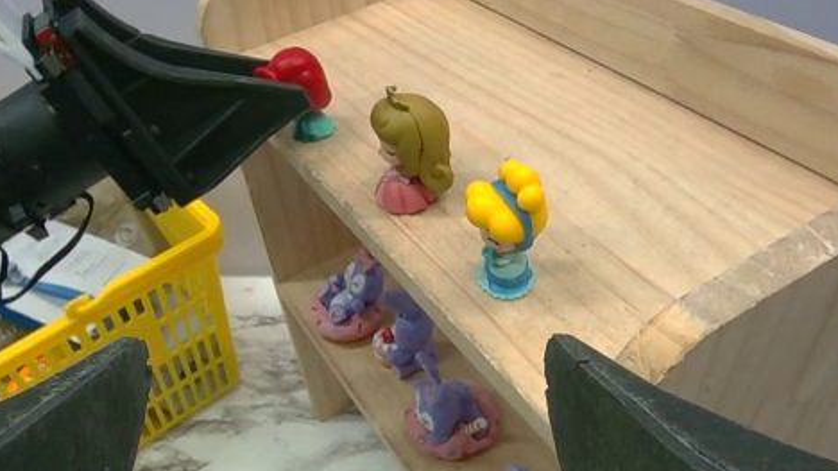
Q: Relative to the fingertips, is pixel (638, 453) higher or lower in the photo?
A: Lower
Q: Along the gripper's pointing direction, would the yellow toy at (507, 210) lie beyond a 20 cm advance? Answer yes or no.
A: No
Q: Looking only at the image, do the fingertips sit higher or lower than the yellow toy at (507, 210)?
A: Lower
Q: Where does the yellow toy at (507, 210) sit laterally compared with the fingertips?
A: Right 5.7 cm
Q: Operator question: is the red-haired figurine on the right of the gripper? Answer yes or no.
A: No
